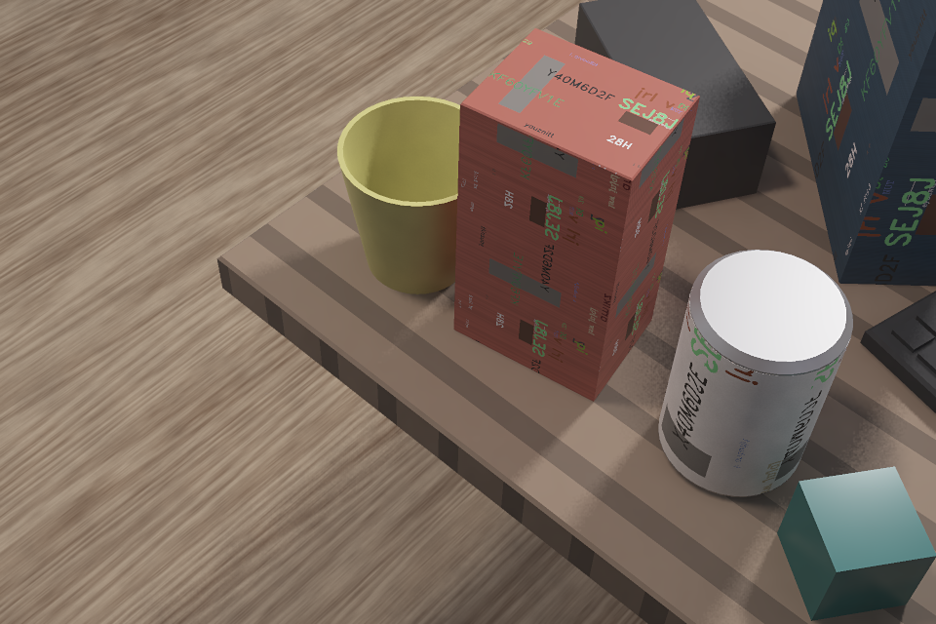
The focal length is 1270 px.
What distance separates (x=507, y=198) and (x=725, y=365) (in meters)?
0.129

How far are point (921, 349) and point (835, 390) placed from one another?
52 millimetres

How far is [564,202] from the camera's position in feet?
1.910

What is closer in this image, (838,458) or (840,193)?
(838,458)

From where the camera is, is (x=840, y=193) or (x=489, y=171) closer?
(x=489, y=171)

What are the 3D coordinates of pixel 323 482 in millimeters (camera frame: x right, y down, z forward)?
(-154, 181, 1353)

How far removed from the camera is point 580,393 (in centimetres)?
67.5

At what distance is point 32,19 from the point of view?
1.837 metres

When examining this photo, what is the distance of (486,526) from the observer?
1.323 m

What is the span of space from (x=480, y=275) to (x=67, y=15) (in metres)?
1.390

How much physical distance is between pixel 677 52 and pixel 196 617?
77.1 cm

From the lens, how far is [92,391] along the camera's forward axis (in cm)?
142.0

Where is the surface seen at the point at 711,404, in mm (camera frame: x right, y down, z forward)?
(113, 43, 589)

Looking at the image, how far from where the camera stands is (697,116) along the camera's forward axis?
733mm

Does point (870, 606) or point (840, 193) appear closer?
point (870, 606)

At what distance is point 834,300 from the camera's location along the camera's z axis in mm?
579

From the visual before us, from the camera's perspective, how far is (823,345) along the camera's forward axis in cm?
56.2

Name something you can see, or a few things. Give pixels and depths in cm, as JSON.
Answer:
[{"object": "box", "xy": [565, 208], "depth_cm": 58.4}, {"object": "can", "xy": [752, 370], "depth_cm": 55.8}]
